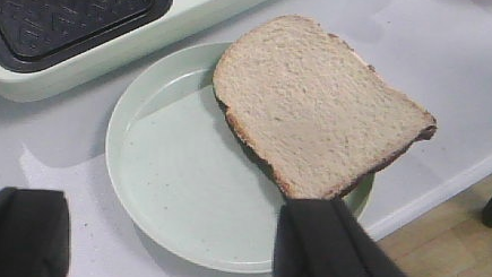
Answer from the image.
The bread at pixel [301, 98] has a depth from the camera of 15 in.
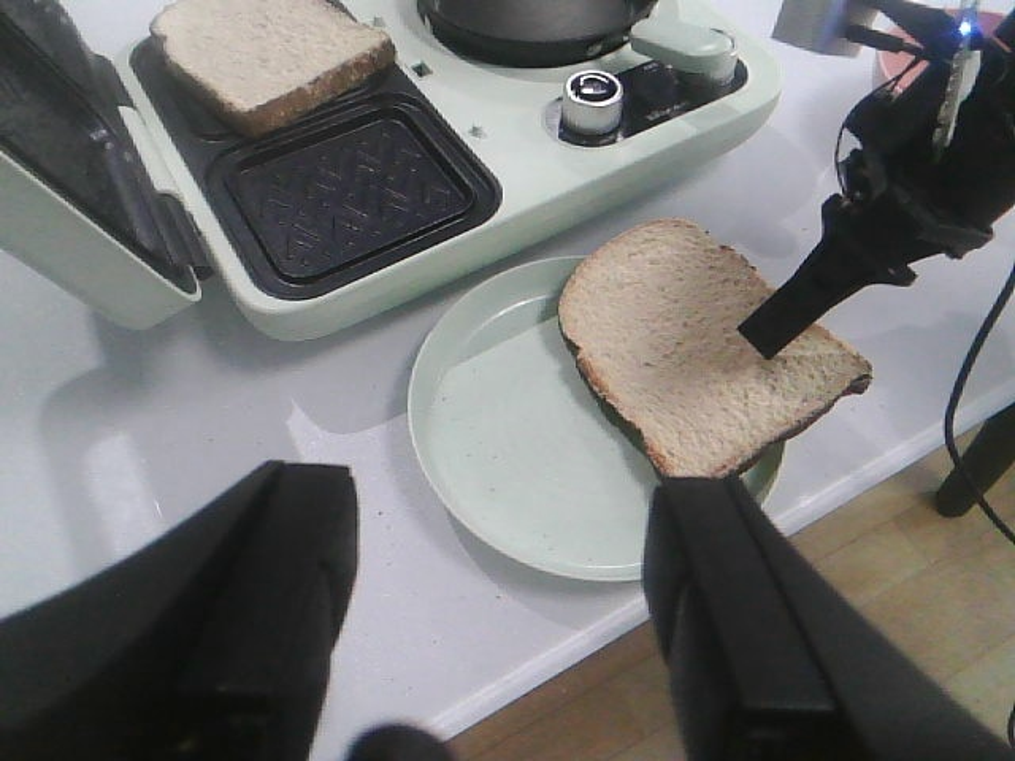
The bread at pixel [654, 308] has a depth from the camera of 16 in.
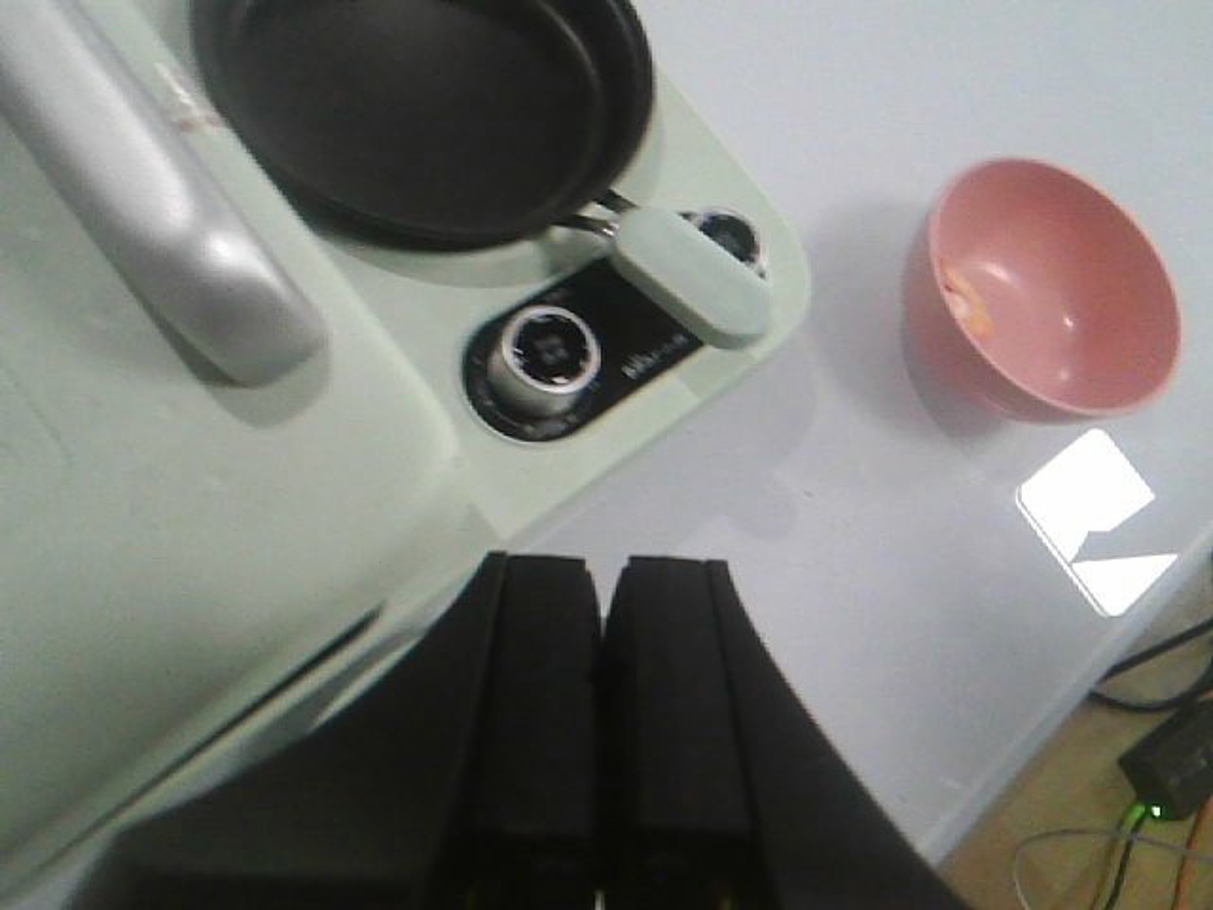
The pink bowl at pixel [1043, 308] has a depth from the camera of 19 in.
